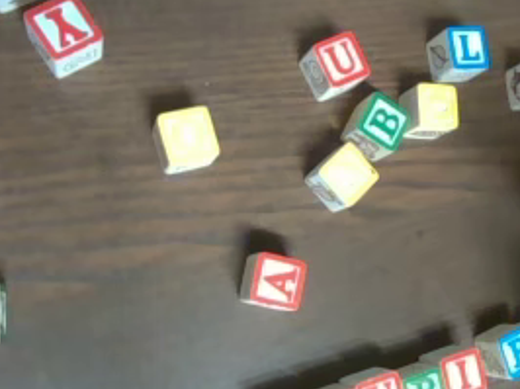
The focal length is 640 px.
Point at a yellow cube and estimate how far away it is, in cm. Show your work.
Pixel: (184, 135)
Edges: (178, 109), (193, 168)
Span in pixels = √((193 - 178)² + (168 - 109)²) = 61 px
Actual span ≈ 3.4 cm
Distance = focal length · actual span / span in pixels = 640 · 3.4 / 61 = 35.7 cm
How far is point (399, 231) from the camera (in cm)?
44.4
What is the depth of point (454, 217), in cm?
46.1
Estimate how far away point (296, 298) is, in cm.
38.1
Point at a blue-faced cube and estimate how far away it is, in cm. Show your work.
Pixel: (458, 57)
Edges: (428, 59), (488, 49)
Span in pixels = √((488 - 428)² + (59 - 49)²) = 61 px
Actual span ≈ 4.2 cm
Distance = focal length · actual span / span in pixels = 640 · 4.2 / 61 = 44.1 cm
